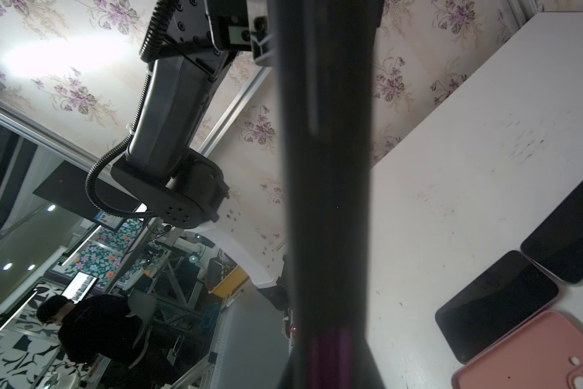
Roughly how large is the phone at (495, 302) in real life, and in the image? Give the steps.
Physical size: about 14.3 cm
Edge pixels: (446, 340), (539, 269)
Size in the image = sqrt((539 - 446)^2 + (340 - 269)^2) = 117 px
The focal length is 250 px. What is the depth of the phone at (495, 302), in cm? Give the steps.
Depth = focal length * physical size / size in the image = 250 * 14.3 / 117 = 30.6 cm
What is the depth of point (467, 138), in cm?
51.6
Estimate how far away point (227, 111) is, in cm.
64.1
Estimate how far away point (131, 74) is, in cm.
60.9
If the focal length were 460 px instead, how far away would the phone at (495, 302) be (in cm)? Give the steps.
Depth = focal length * physical size / size in the image = 460 * 14.3 / 117 = 56.2 cm
